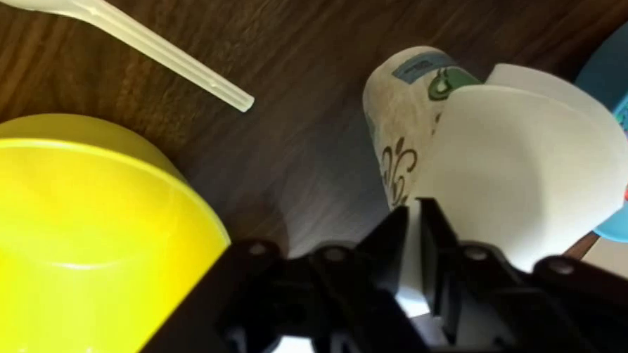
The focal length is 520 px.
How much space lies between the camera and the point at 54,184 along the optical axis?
0.30 meters

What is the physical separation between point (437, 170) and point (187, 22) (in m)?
0.15

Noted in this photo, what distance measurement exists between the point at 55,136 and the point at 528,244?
0.19 m

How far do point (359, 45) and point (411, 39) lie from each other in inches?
1.17

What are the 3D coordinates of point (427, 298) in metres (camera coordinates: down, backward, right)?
(0.024, -0.101, 0.022)

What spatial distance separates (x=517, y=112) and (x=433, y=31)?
11.9 centimetres

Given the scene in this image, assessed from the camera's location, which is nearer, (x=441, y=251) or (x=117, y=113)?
(x=441, y=251)

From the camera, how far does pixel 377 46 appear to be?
0.930ft

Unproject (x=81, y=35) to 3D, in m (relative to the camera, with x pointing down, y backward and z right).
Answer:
(-0.068, -0.248, -0.112)

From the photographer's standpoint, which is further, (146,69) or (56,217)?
(56,217)

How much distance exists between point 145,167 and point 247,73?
8.2 centimetres

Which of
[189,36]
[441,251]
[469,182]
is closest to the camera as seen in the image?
[441,251]

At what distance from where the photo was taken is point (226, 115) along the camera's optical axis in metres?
0.29

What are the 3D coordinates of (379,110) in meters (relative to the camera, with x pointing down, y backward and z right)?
(-0.035, -0.268, 0.034)

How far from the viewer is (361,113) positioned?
31.1 cm

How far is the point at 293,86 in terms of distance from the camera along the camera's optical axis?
0.950 feet

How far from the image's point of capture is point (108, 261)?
341 millimetres

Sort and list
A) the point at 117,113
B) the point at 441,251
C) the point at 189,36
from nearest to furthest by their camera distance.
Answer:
the point at 441,251, the point at 189,36, the point at 117,113

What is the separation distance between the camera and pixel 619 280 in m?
0.12

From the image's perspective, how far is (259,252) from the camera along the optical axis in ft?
0.40

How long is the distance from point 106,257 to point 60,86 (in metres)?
0.12

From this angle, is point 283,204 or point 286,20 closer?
point 286,20

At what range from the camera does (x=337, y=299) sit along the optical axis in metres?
0.11
